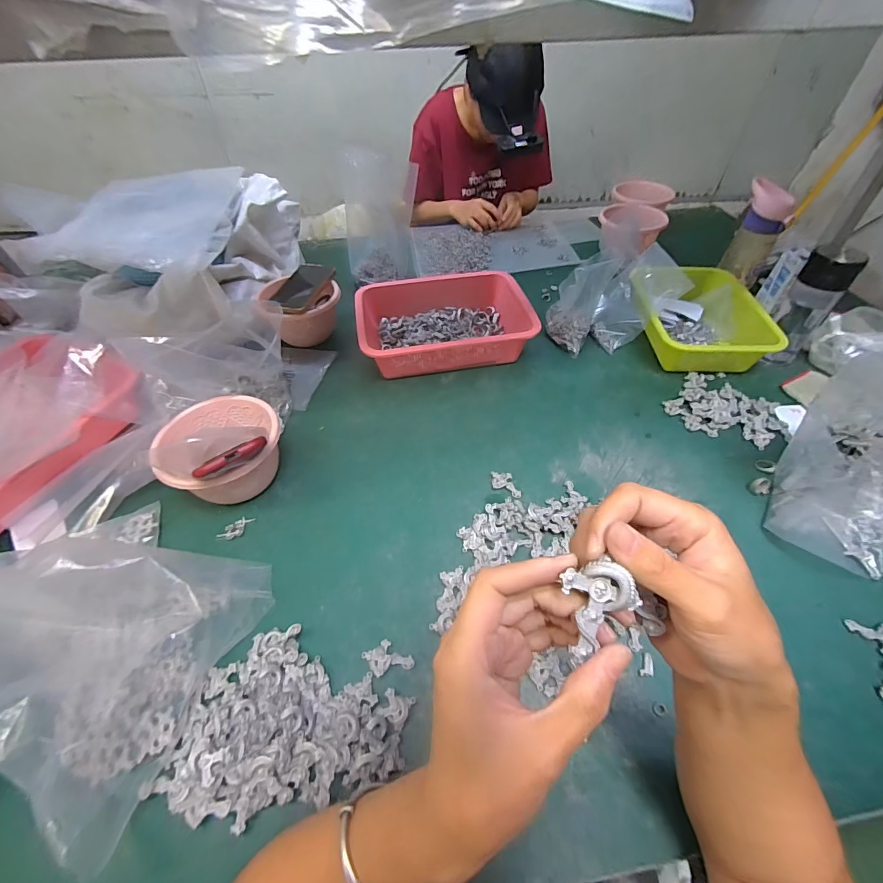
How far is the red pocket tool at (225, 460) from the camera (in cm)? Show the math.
Opposite edges: (193, 477), (267, 441)
Physical size across the line of sight ≈ 9.1 cm
Size in the image = √((267 − 193)² + (477 − 441)²) = 82 px
Focal length ≈ 400 px
Depth = focal length × physical size ÷ size in the image = 400 × 9.1 ÷ 82 = 44.4 cm
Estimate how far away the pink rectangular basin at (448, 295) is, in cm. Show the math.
Opposite edges: (357, 339), (538, 316)
Physical size across the line of sight ≈ 34.0 cm
Size in the image = √((538 − 357)² + (339 − 316)²) = 182 px
Depth = focal length × physical size ÷ size in the image = 400 × 34.0 ÷ 182 = 74.7 cm
